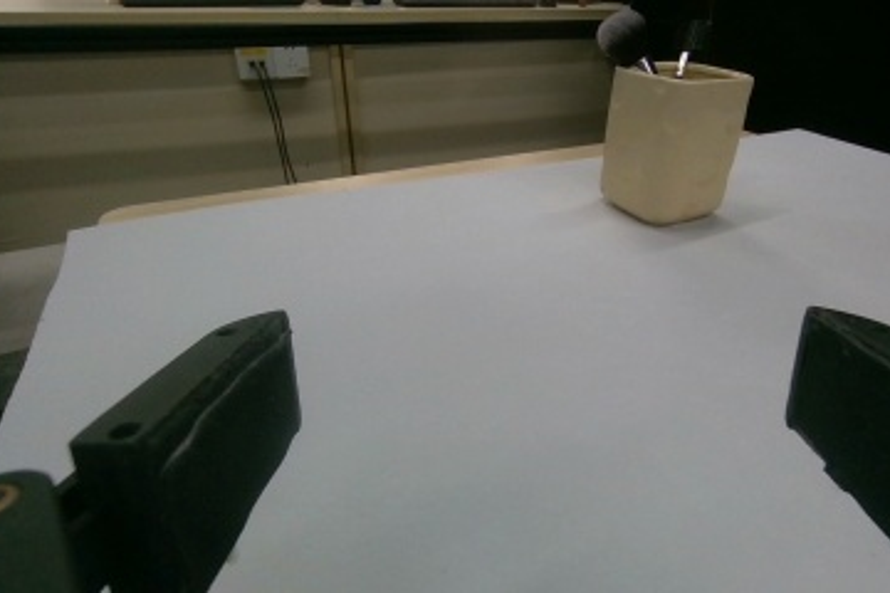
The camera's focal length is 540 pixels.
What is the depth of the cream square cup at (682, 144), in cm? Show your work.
Real size: about 9.6 cm
Opposite edges: (607, 133), (734, 153)
Size in pixels = sqrt((734 - 607)^2 + (153 - 133)^2) = 129 px
Distance from the camera = focal length * real size / size in pixels = 540 * 9.6 / 129 = 40.2 cm
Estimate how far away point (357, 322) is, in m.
0.300
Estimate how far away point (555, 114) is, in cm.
185.1
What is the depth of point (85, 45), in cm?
87.6
